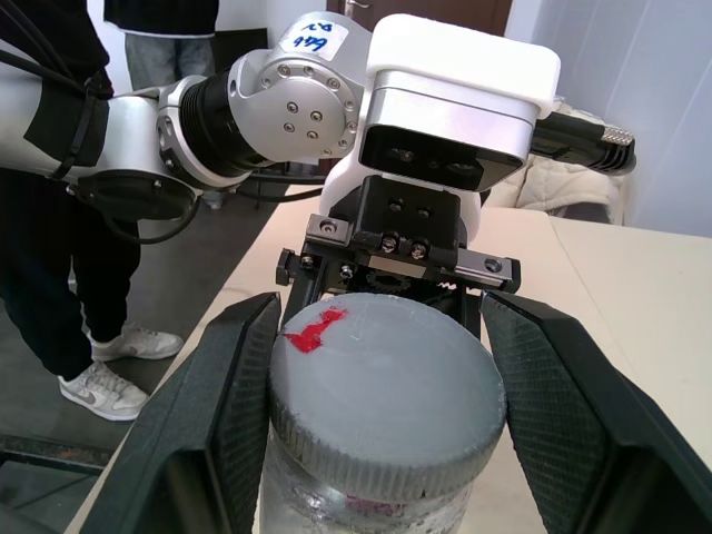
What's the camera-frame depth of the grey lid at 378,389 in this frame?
It's roughly 8.0 cm from the lens.
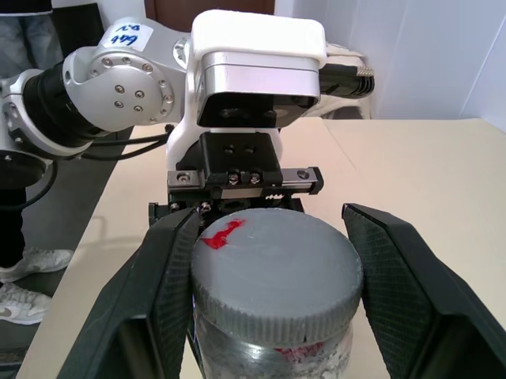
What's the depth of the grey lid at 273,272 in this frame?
It's roughly 7.9 cm from the lens.
